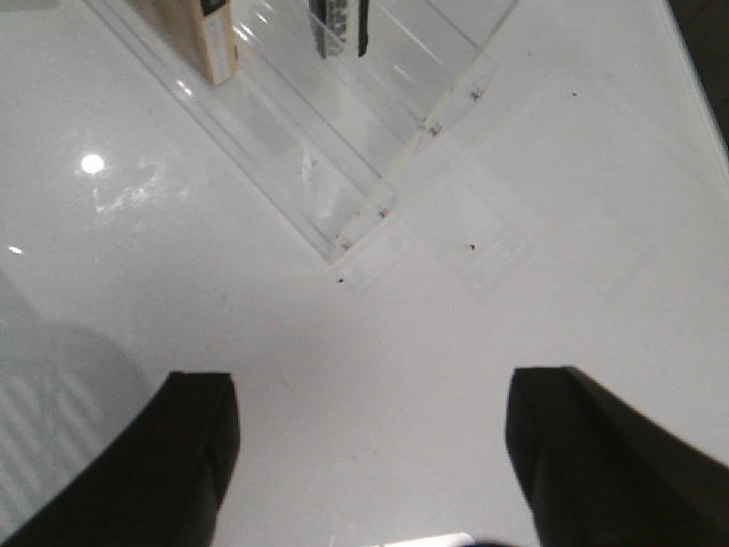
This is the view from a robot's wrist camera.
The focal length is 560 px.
viewer distance to the spot at pixel (29, 236) (mm): 336
the spot at pixel (179, 153) camera depth (mm): 363
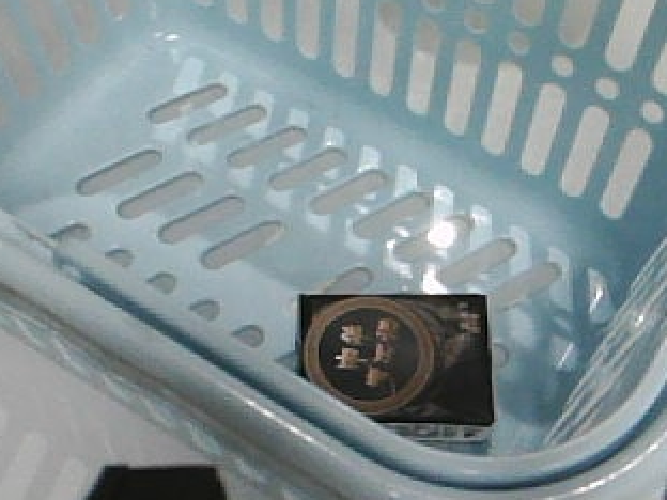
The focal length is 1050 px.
viewer distance to the spot at pixel (503, 244) (mm): 450
the spot at pixel (191, 471) camera depth (mm): 110
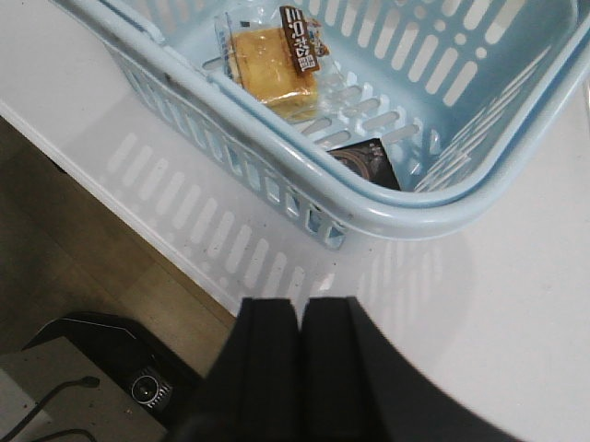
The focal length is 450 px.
viewer distance to the spot at pixel (26, 219) (mm): 1175
the spot at pixel (203, 412) camera depth (mm): 73
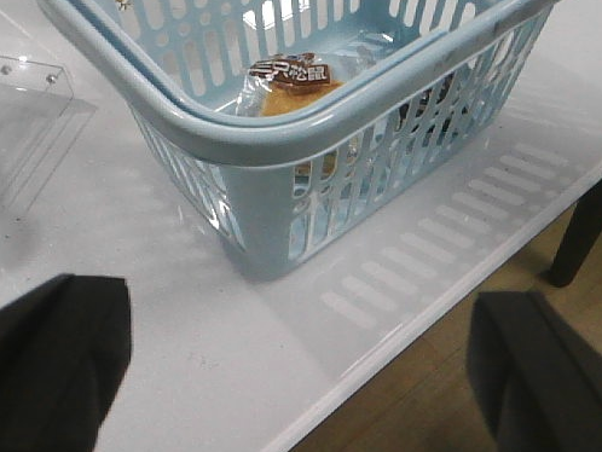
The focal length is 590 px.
viewer distance to the spot at pixel (357, 320) (mm): 402
the spot at pixel (595, 42) camera depth (mm): 553
